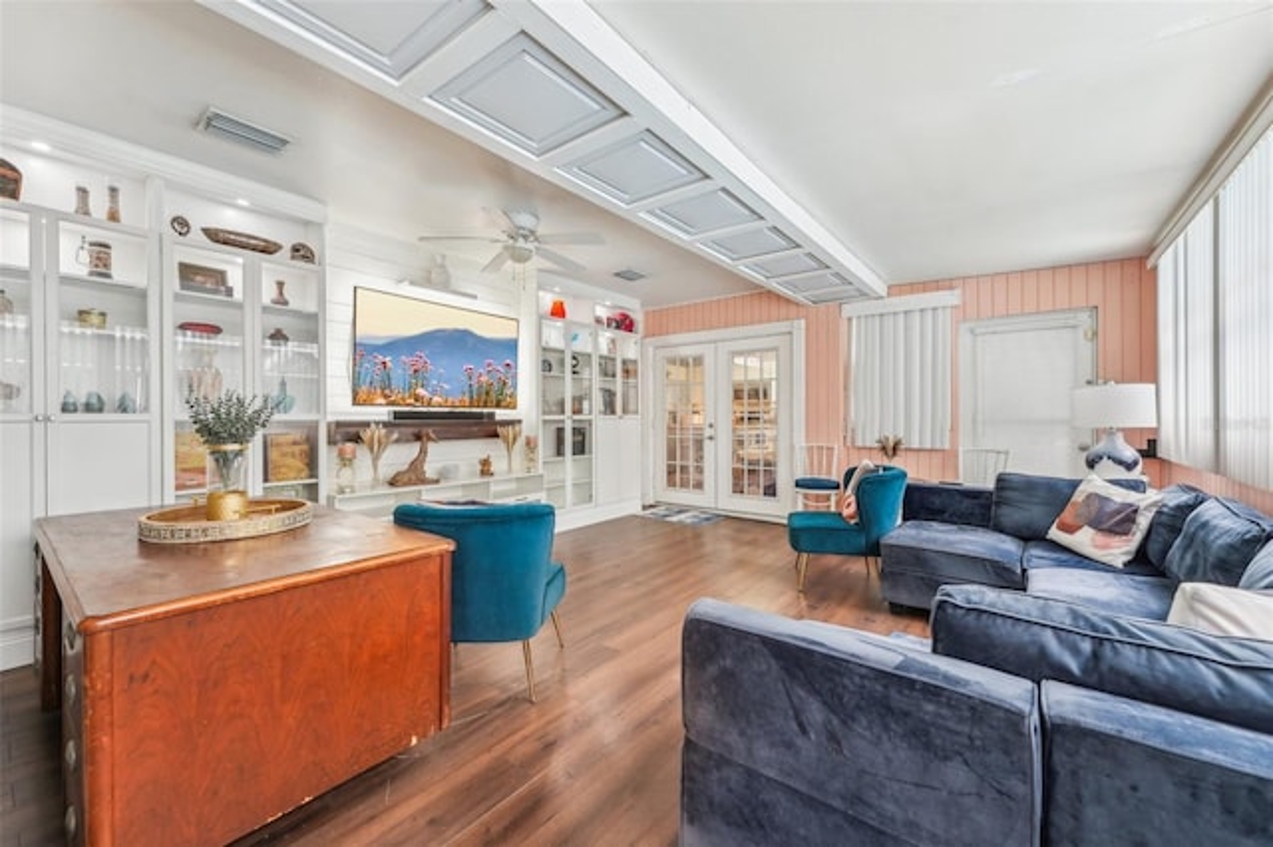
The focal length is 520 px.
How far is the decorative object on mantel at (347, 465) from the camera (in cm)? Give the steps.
Edges: (346, 441), (344, 494)
Actual size ~ 38.6 cm
Size in the image = sqrt((346 - 344)**2 + (494 - 441)**2) = 53 px
Distance from the camera = focal length * actual size / size in the image = 520 * 38.6 / 53 = 378.7 cm
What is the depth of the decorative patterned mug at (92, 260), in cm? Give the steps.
Edges: (95, 239), (95, 277)
Actual size ~ 19.8 cm
Size in the image = 277 - 239 = 38 px
Distance from the camera = focal length * actual size / size in the image = 520 * 19.8 / 38 = 270.9 cm
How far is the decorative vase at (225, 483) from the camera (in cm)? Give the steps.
Edges: (226, 444), (226, 521)
Actual size ~ 25.8 cm
Size in the image = 521 - 444 = 77 px
Distance from the camera = focal length * actual size / size in the image = 520 * 25.8 / 77 = 174.2 cm
